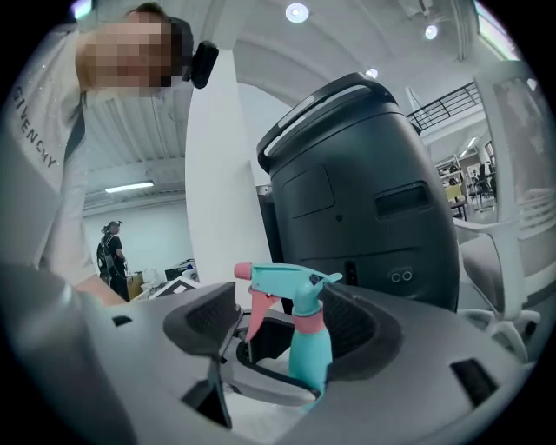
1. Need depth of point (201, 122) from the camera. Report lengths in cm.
39.9cm from the camera.
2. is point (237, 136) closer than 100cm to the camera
yes
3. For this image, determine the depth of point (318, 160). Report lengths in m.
Depth: 0.329m.
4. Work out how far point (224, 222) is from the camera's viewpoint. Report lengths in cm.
It's roughly 39.0cm from the lens.
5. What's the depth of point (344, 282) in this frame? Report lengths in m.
Somewhere near 0.297m.
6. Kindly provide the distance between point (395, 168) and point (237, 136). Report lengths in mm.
About 540mm, straight-line.
